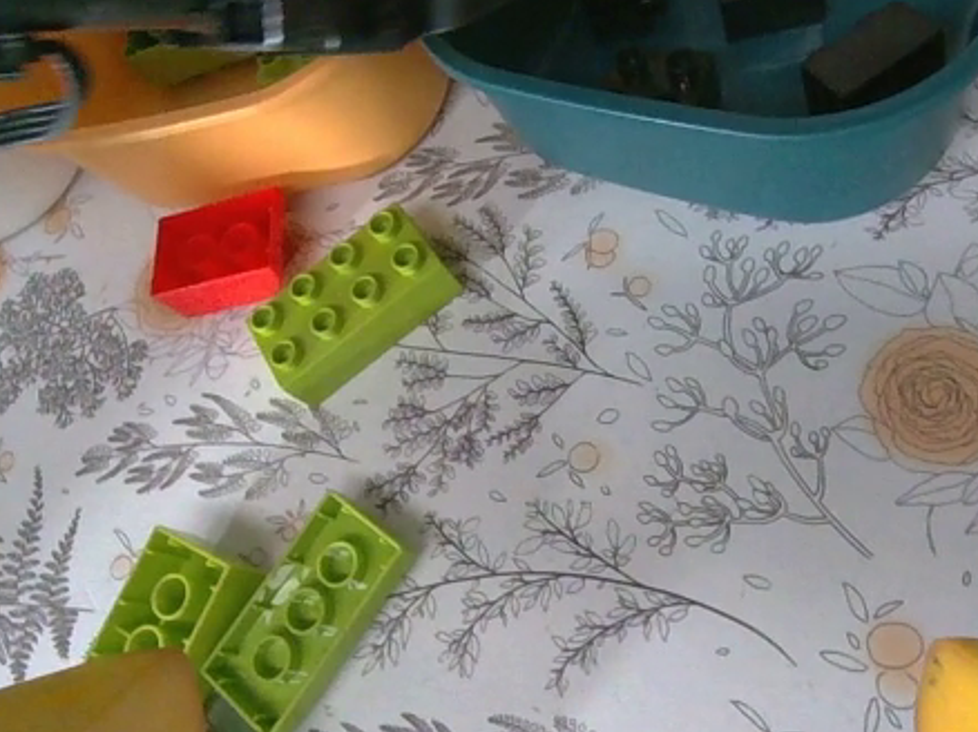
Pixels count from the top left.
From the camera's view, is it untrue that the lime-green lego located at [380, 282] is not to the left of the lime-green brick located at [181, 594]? No.
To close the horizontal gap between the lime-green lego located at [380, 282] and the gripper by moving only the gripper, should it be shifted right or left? Left.
